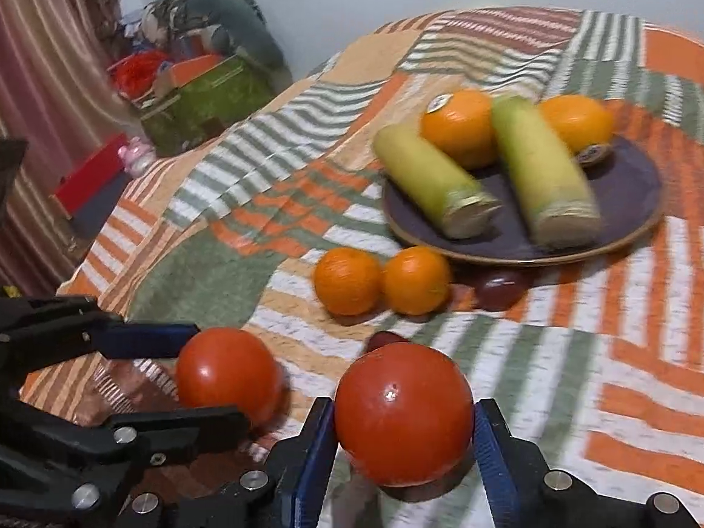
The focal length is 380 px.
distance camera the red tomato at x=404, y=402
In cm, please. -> 9.9 cm
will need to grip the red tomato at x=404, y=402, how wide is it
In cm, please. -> 4.1 cm
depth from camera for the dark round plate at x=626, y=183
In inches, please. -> 7.9 in
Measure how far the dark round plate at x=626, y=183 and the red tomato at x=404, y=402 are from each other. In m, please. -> 0.208 m
